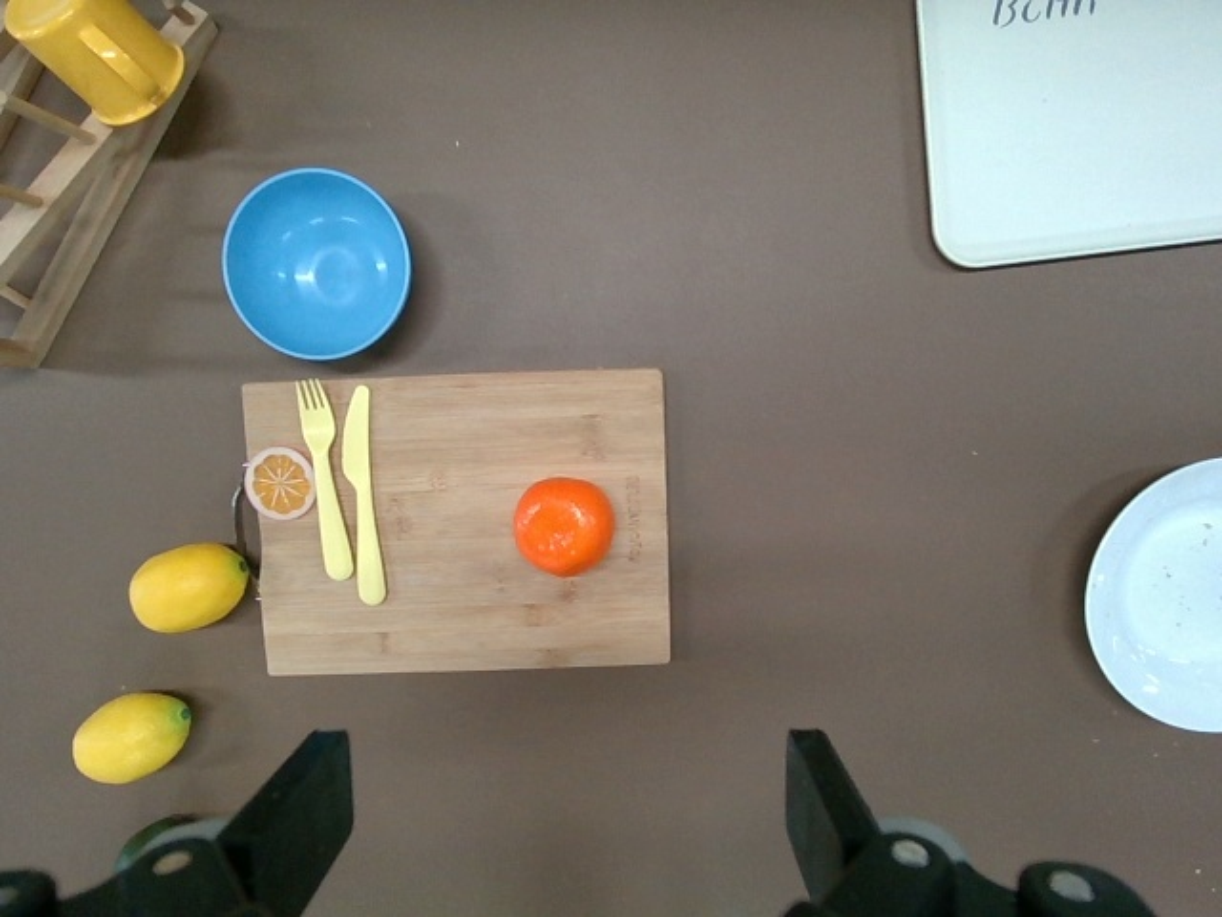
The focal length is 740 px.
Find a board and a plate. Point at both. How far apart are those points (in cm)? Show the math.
Board: at (457, 623), depth ≈ 59.5 cm
Plate: at (1163, 593), depth ≈ 60.2 cm
Difference in the image plane ≈ 57.8 cm
Depth difference = 60.2 - 59.5 = 0.7 cm
Total distance = √(difference in the image plane² + depth difference²) = √(57.8² + 0.7²) = 57.8 cm
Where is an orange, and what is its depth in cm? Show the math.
Location: (566, 526)
Edges: (512, 527), (613, 527)
Apparent span = 613 - 512 = 101 px
Actual span ≈ 7.3 cm
Distance = focal length · actual span / apparent span = 740 · 7.3 / 101 = 53.5 cm
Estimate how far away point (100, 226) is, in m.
0.56
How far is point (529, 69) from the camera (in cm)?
56.3
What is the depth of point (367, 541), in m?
0.58
